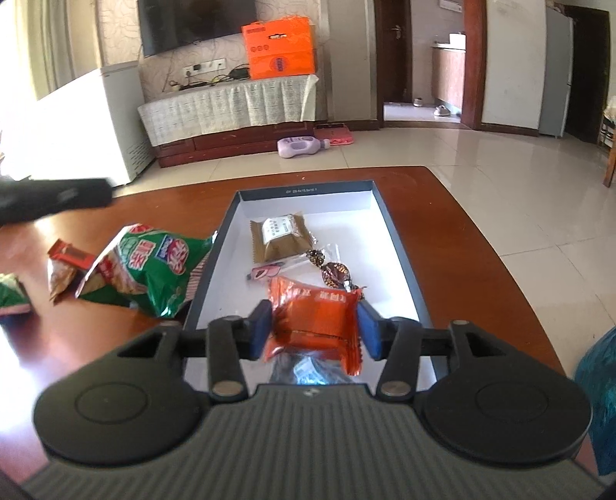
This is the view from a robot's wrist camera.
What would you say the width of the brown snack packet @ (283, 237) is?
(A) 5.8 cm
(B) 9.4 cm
A
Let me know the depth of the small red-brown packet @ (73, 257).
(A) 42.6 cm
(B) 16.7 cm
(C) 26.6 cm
C
